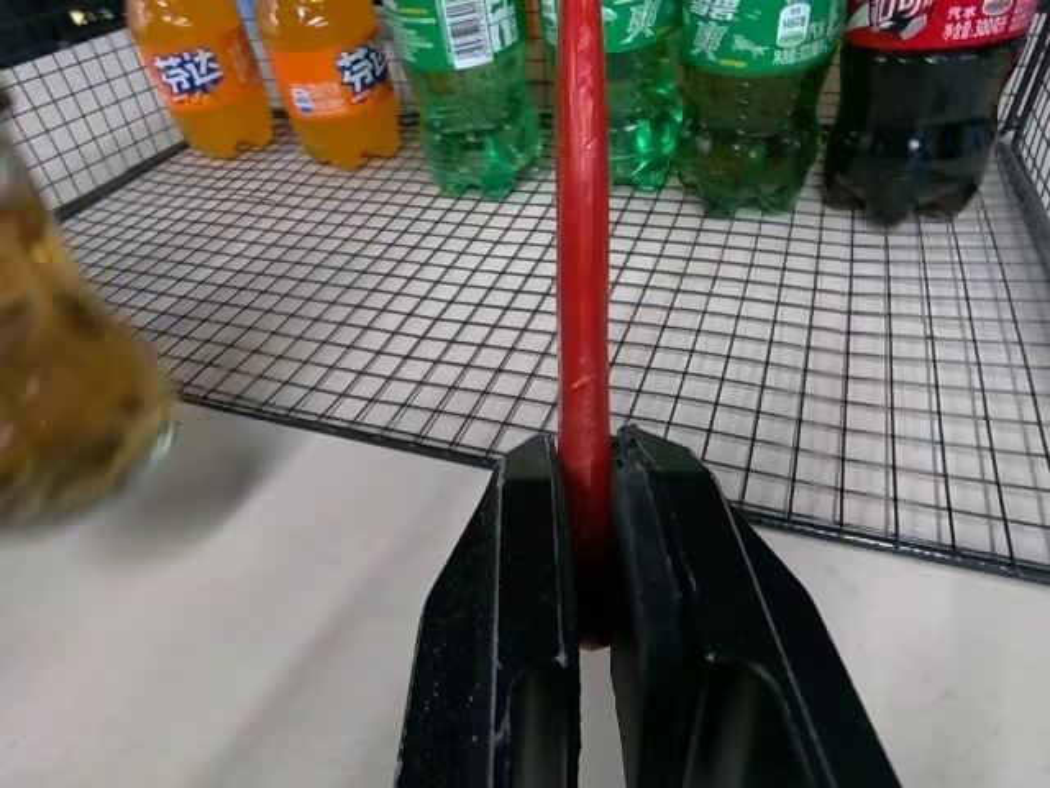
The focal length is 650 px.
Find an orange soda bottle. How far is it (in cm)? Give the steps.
Pixel: (322, 41)
Endpoints: (282, 90), (387, 65)
Apparent span = √((387 − 282)² + (90 − 65)²) = 108 px
Physical span ≈ 5.8 cm
Depth = focal length × physical span ÷ apparent span = 650 × 5.8 ÷ 108 = 34.9 cm
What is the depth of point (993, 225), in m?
0.26
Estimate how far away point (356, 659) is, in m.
0.16
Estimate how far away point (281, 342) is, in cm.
26.1
